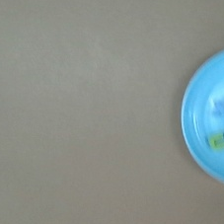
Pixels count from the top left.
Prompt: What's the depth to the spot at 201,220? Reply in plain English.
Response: The depth is 57.1 centimeters.

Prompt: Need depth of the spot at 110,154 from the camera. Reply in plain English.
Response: Roughly 60.6 centimeters from the viewpoint.

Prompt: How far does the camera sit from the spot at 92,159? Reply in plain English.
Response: About 61.4 centimeters from the camera.

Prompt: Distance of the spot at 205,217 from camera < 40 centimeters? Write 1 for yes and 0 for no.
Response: 0

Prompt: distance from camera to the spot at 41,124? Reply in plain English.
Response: Close to 63.5 centimeters.

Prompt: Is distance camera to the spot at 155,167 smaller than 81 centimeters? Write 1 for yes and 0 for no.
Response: 1

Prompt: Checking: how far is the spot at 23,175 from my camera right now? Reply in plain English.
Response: It's about 64.6 centimeters away.

